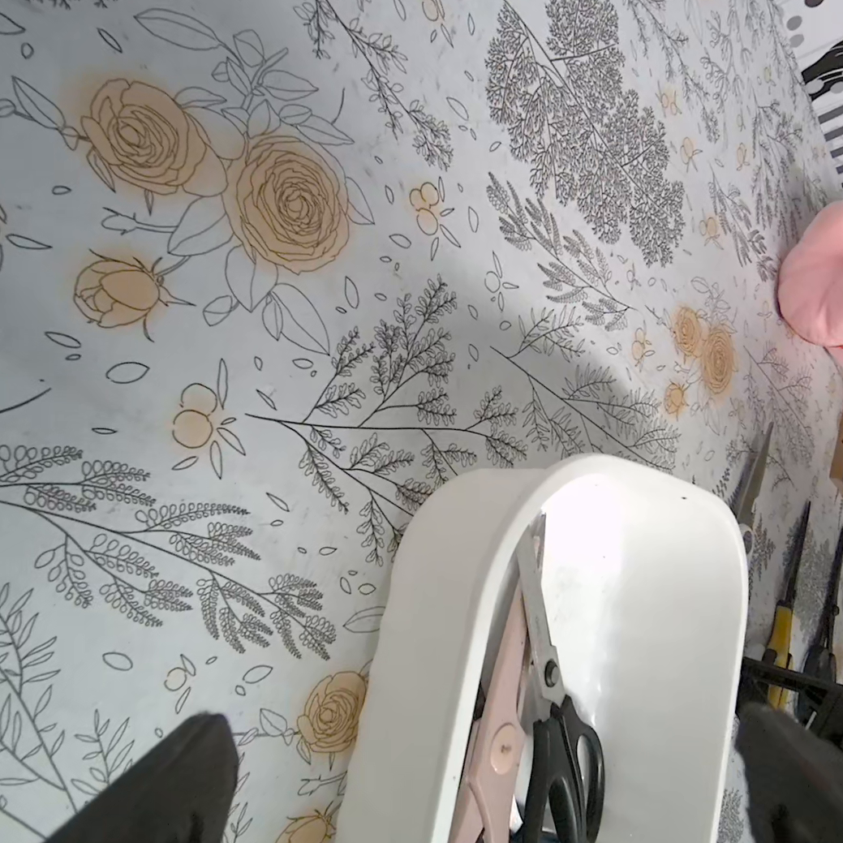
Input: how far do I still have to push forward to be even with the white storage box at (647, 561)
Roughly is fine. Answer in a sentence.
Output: The fingertips would come level with the white storage box at (647, 561) after a forward move of 15 cm.
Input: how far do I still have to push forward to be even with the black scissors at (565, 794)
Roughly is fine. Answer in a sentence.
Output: The fingertips would come level with the black scissors at (565, 794) after a forward move of 8 cm.
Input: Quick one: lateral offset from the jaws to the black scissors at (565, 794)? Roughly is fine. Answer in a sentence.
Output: I need to move sideways to line up with the black scissors at (565, 794), and the move is 4 cm to the right.
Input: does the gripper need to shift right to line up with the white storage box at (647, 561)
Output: Yes
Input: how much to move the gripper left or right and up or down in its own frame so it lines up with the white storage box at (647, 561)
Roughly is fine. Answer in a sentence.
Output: In gripper coordinates, pointing the fingers straight at the white storage box at (647, 561) calls for a shift of 8 cm to the right and 9 cm down.
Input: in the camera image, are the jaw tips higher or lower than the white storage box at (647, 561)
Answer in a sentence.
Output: In the camera image, the jaw tips appear lower than the white storage box at (647, 561).
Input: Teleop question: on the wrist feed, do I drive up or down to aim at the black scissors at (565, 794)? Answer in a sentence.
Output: To be aimed dead at the black scissors at (565, 794), I should move in my camera view down.
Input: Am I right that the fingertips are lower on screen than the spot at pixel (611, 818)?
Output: No.
